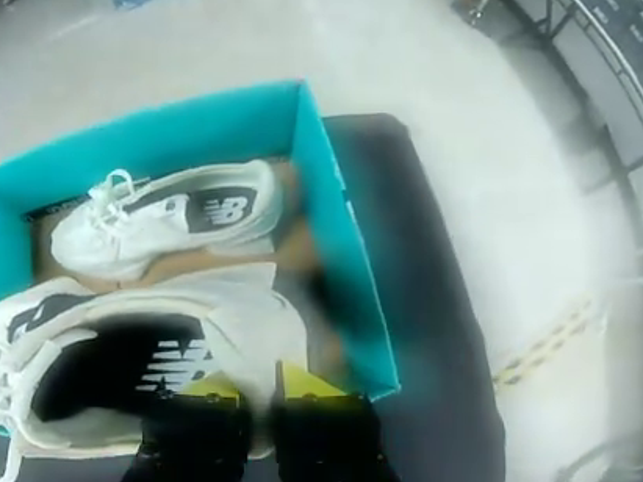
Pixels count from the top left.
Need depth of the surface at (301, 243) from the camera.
About 0.40m.
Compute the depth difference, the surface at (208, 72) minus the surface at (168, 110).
Around 1.02m, I think.
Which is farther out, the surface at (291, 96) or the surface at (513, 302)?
The farther one is the surface at (513, 302).
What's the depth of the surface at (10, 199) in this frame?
Roughly 0.27m.
